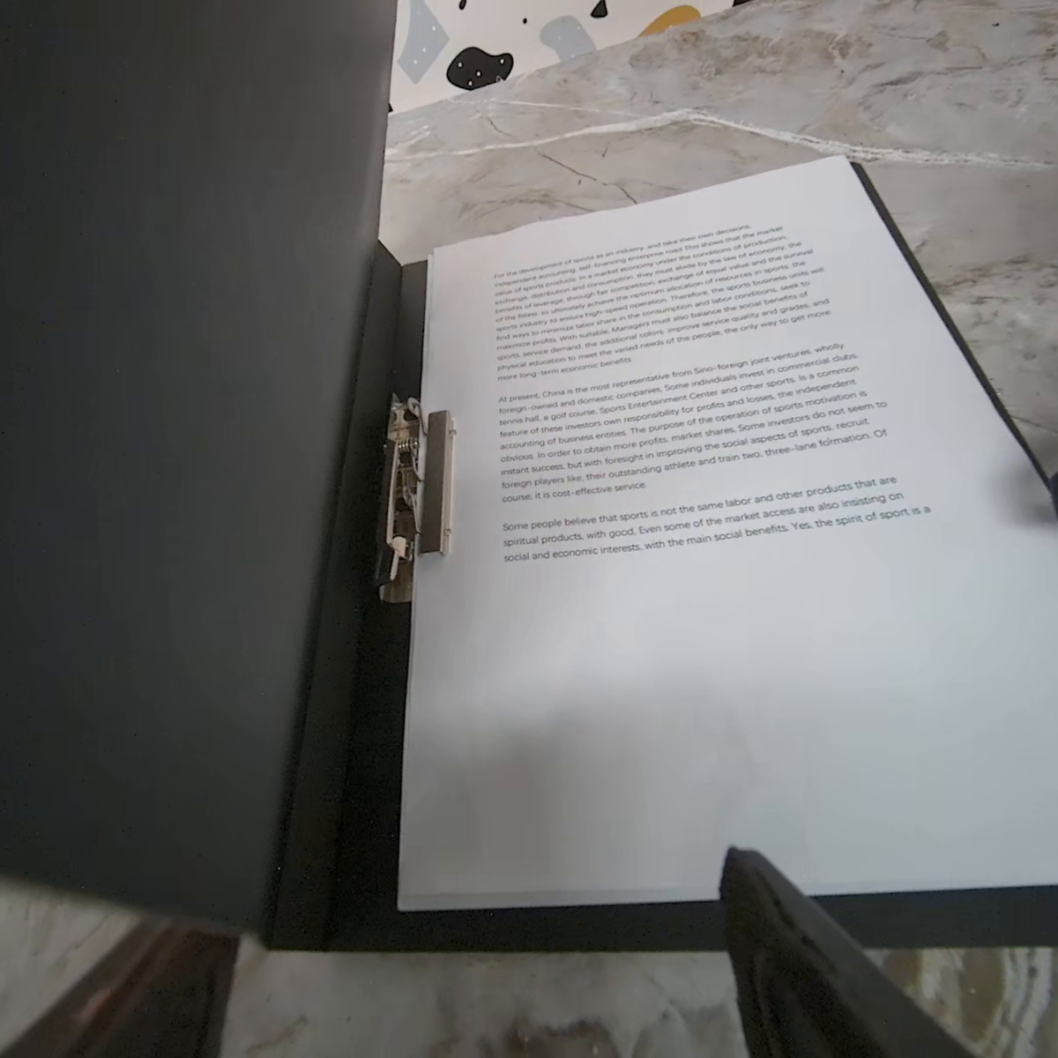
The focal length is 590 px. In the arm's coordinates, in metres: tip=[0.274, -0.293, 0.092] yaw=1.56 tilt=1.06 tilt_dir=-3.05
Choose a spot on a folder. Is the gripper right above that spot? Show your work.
Folder: pixel (366, 733)
Where the gripper would land: (525, 929)
Gap right in the picture ≈ -0.052 m
Gap up in the picture ≈ 0.053 m
Picture right, in the arm's axes = (cos(yaw), sin(yaw)) = (cos(1.56), sin(1.56)) = (0.011, 1.000)
Picture up, in the arm's axes = (-sin(yaw), cos(yaw)) = (-1.000, 0.011)
Move = gap right · picture right + gap up · picture up = -0.052 · (0.011, 1.000) + 0.053 · (-1.000, 0.011) = (-0.054, -0.051) m
Goal = tip + move = (0.274, -0.293) + (-0.054, -0.051) = (0.220, -0.344) m
Distance to move = √((-0.054)² + (-0.051)²) = 0.074 m
Lined up (within 0.02 m)? 0.074 ≥ 0.02, so no
